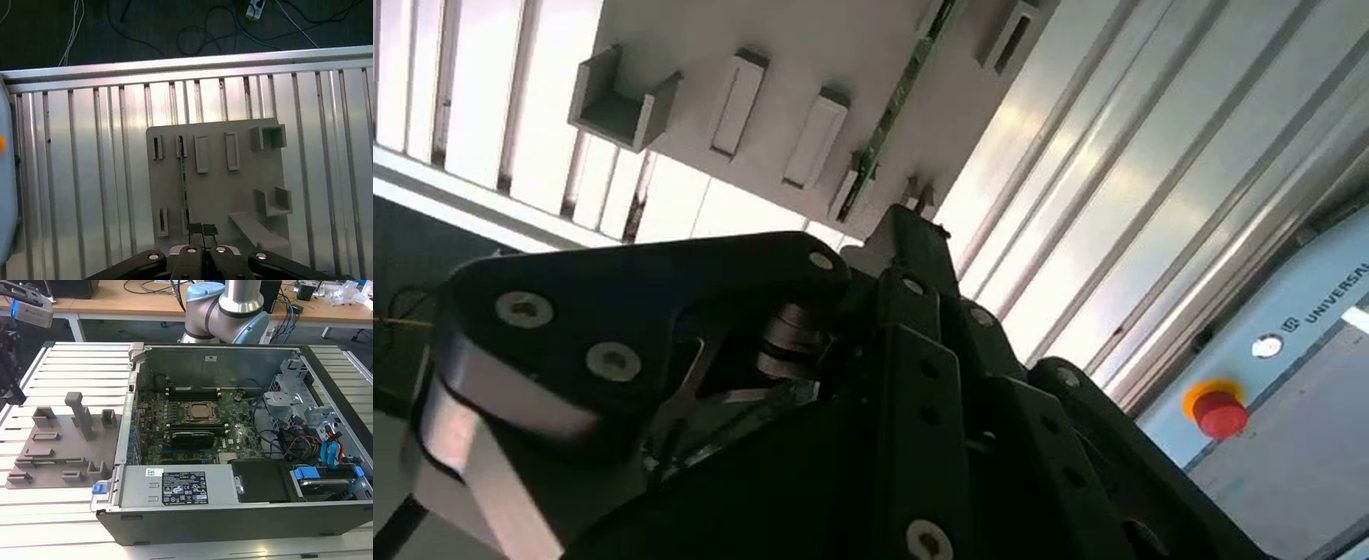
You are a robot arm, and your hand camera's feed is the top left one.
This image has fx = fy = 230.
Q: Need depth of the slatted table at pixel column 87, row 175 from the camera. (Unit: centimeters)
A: 35.6 centimeters.
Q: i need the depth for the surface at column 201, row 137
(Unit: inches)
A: 13.7 inches.
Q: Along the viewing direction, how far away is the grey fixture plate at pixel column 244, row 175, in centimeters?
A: 35.5 centimeters.
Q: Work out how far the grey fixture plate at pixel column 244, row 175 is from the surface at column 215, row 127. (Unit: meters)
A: 0.086 meters.
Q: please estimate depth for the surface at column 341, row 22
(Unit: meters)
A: 1.269 meters.
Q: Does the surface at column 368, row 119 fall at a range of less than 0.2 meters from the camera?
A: No.
